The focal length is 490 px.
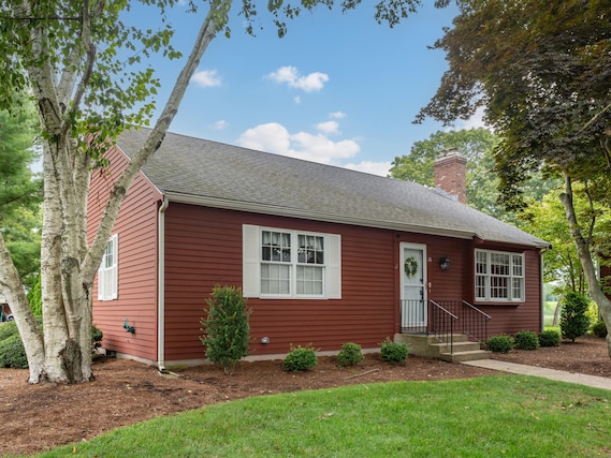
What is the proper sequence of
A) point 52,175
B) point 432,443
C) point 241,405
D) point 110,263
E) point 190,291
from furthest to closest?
1. point 110,263
2. point 190,291
3. point 52,175
4. point 241,405
5. point 432,443

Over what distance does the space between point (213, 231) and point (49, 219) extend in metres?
2.55

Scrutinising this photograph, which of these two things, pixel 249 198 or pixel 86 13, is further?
pixel 249 198

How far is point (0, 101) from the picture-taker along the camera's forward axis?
6451 millimetres

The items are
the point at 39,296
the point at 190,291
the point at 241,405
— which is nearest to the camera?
the point at 241,405

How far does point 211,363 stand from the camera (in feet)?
26.3

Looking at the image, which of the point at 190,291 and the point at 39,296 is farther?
the point at 39,296

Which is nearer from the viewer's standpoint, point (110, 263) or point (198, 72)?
point (198, 72)

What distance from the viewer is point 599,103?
7627mm

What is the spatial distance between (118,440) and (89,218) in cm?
925

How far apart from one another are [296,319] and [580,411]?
4.74 metres

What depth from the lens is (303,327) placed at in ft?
29.8

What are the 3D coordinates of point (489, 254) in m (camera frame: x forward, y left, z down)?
(12.49, -4.65, 0.65)

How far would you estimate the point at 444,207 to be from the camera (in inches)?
540

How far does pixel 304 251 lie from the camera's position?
9.22 metres

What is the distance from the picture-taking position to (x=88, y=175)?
285 inches

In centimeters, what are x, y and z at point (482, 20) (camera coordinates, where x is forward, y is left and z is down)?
(899, -323, -380)

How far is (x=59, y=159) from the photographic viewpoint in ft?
20.3

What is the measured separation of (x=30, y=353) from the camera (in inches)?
249

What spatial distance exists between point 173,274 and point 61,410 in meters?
3.02

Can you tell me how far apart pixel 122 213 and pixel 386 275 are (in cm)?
550

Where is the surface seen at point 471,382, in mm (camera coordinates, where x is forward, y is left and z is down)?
(7053, -2383, 2200)

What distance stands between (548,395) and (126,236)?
24.6ft
